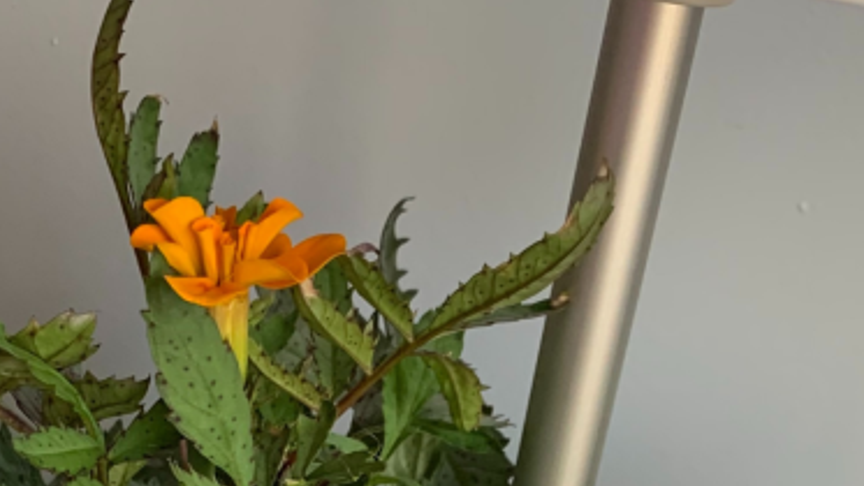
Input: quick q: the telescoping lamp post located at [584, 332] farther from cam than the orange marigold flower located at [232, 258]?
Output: yes
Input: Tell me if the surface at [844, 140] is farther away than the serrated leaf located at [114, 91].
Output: yes
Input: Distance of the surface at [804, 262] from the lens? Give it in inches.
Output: about 21.9 inches
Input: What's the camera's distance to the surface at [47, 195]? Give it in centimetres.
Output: about 59.6 centimetres
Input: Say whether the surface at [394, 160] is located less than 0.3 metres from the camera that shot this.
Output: no
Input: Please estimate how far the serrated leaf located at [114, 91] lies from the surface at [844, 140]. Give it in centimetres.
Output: about 28.9 centimetres
